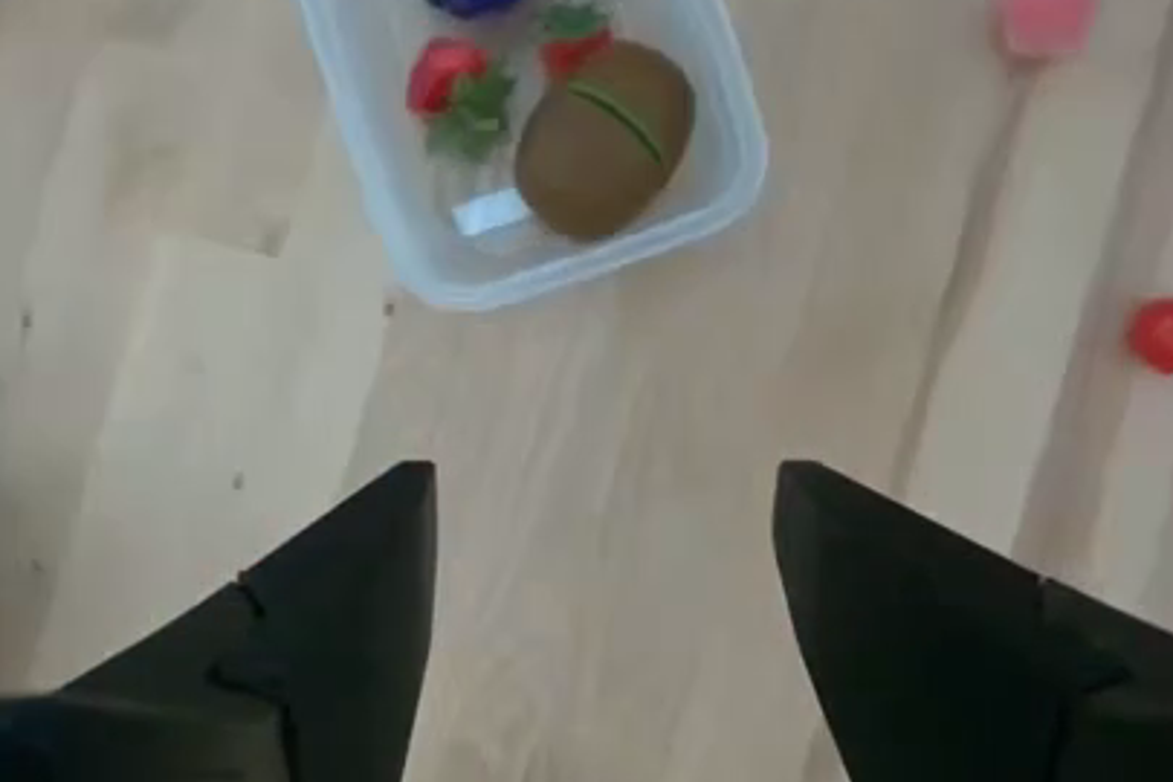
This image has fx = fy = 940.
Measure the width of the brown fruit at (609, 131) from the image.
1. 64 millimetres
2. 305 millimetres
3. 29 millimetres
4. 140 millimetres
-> 1
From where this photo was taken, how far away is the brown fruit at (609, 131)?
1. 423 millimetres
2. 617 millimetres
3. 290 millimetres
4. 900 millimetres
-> 3
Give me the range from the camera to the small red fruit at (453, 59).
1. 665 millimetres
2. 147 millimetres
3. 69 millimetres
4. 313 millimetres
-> 4
